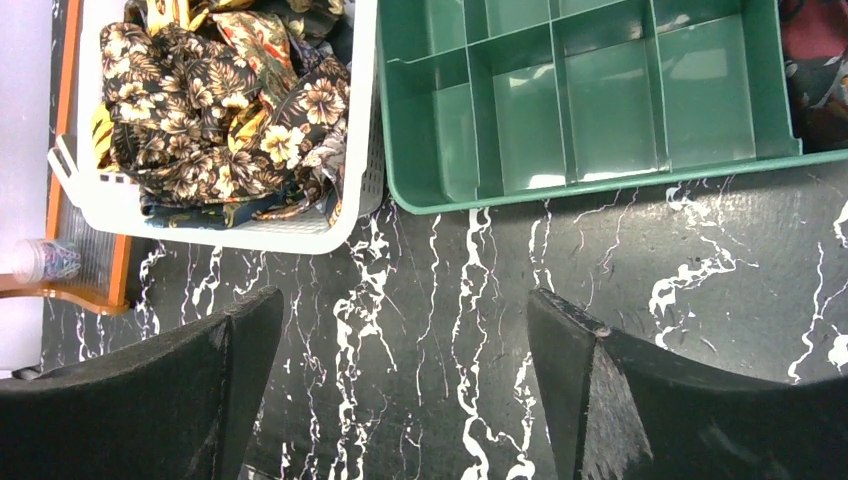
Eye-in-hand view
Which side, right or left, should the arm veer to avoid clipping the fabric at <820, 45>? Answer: left
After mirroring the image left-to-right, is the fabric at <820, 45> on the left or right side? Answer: left
